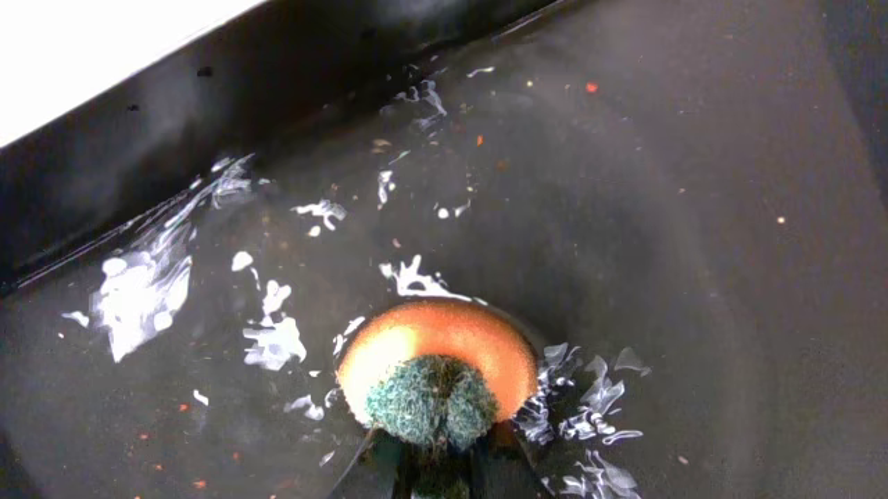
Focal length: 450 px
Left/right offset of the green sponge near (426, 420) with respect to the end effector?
0.002 m to the left
